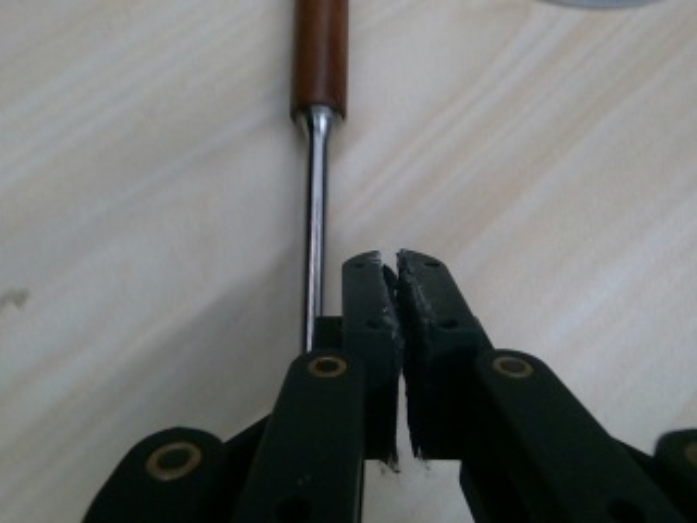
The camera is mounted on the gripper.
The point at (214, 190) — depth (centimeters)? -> 15.0 cm
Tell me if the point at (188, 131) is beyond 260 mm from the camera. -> nope
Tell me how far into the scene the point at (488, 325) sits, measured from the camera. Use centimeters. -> 15.0 cm
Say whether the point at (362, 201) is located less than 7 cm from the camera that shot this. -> nope
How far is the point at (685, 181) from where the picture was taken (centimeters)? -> 16.5 cm
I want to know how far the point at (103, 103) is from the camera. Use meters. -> 0.152 m
